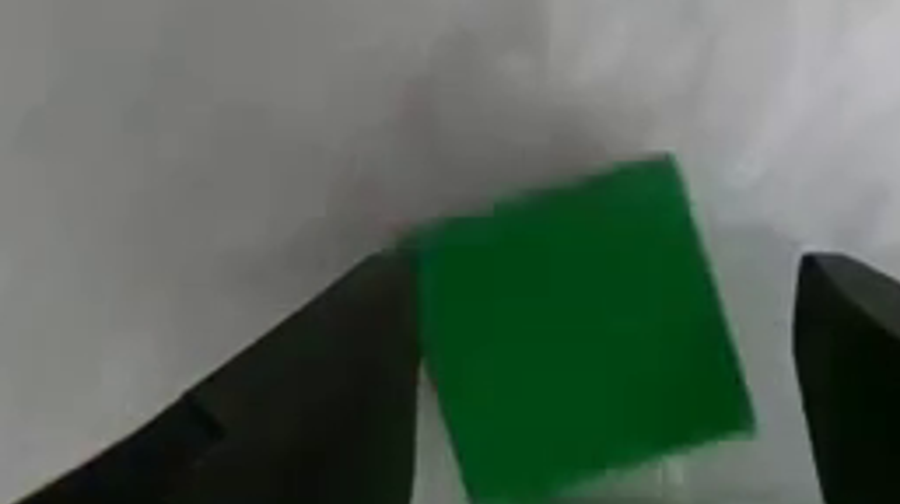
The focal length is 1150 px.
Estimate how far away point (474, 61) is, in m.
0.147
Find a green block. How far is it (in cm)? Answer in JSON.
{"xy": [583, 365], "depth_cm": 12.0}
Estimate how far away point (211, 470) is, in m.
0.066
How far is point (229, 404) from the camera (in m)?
0.075
